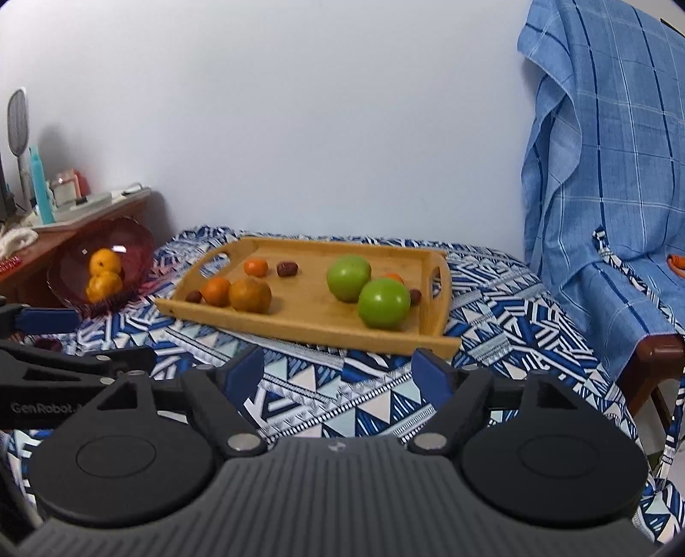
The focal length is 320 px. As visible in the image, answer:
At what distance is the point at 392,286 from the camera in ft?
1.072

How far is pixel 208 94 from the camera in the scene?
2.076ft

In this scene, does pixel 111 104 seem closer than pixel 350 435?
No

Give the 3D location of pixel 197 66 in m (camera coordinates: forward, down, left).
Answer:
(0.601, -0.500, 0.340)

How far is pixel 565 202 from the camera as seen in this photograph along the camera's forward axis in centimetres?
49.8

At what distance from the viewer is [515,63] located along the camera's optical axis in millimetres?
503

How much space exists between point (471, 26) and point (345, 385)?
71.4 centimetres

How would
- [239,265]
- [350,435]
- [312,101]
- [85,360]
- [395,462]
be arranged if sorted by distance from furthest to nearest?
[312,101]
[239,265]
[350,435]
[85,360]
[395,462]

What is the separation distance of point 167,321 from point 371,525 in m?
0.419

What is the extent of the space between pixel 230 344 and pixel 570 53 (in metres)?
0.755

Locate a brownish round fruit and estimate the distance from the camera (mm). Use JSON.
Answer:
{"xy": [250, 296], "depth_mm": 351}

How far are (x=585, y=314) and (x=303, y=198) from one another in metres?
0.640

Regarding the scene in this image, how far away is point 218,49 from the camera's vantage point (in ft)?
1.899

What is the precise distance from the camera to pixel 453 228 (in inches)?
27.43

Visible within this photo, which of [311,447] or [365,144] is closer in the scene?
[311,447]

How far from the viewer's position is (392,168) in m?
0.660

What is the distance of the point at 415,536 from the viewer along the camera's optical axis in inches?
1.32

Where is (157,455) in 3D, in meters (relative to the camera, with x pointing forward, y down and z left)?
(0.047, 0.035, 0.034)
